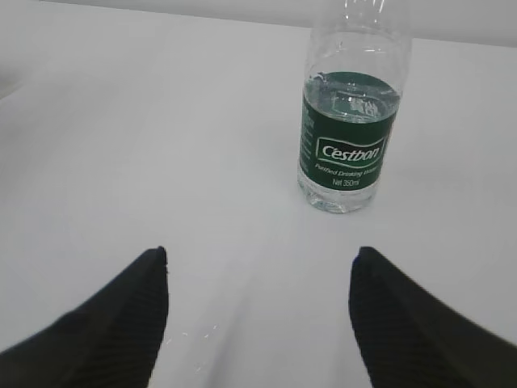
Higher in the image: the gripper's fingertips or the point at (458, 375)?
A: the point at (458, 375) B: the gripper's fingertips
B
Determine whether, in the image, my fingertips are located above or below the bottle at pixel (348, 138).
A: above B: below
B
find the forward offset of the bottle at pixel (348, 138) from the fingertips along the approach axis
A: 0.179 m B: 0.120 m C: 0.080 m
B
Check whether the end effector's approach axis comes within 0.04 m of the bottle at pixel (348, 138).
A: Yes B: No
B
